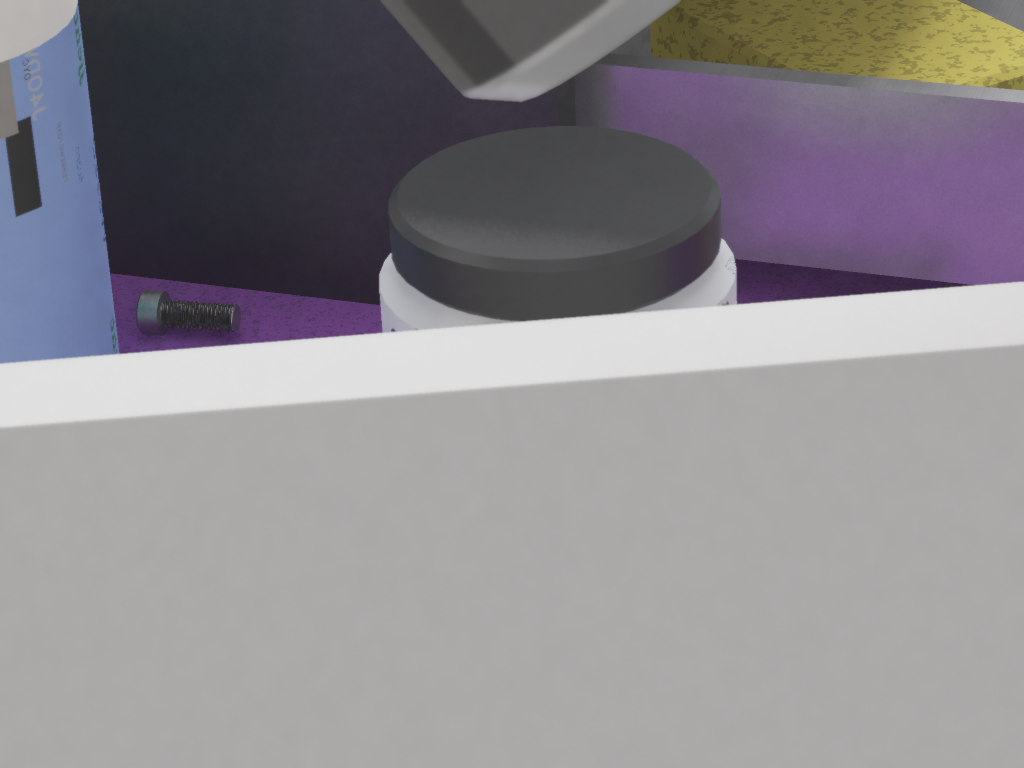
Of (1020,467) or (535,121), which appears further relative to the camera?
(535,121)

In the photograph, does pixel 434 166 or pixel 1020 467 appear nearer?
pixel 1020 467

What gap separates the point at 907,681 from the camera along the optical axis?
499 millimetres

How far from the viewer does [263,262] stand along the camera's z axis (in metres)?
0.907

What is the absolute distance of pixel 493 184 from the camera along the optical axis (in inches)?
27.82

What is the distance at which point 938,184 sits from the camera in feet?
2.794

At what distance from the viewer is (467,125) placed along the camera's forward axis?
86.3 centimetres

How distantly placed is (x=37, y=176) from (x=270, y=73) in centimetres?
19.1

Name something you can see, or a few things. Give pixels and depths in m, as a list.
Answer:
- bolt (183,314): 0.883 m

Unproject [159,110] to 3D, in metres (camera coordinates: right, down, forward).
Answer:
(-0.099, -0.077, 0.894)

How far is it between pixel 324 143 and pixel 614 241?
0.219 meters

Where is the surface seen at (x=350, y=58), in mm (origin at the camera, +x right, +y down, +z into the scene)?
(-44, -88, 866)

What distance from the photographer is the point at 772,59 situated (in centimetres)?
90.4

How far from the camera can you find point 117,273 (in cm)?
92.5

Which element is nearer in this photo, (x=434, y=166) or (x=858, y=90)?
(x=434, y=166)

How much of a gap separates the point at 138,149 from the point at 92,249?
18.8 cm

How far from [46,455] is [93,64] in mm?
442

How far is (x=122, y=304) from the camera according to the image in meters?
0.908
